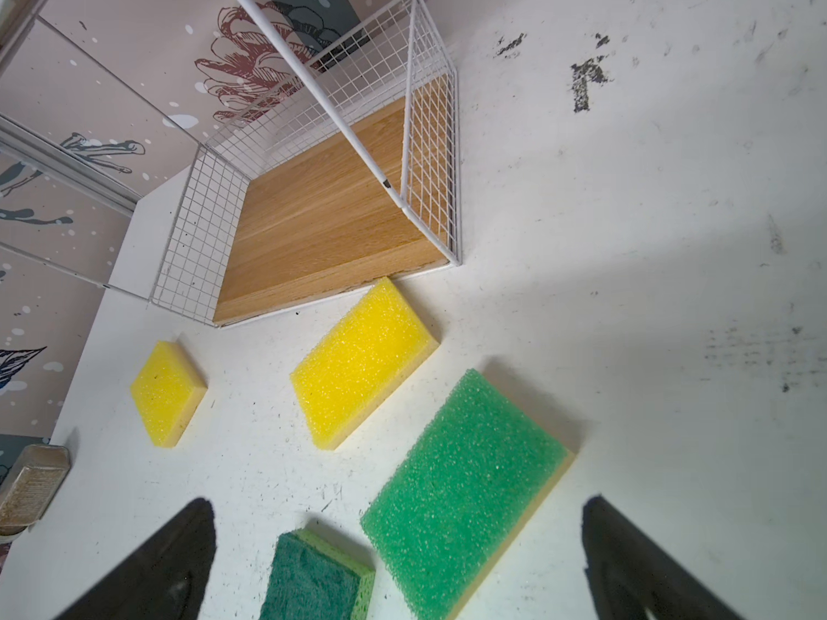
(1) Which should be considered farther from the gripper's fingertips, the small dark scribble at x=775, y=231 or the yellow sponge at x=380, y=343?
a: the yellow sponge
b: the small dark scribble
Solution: b
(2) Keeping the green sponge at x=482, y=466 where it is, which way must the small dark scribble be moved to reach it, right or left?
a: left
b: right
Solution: a
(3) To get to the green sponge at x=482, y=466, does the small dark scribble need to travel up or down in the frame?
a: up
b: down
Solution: b
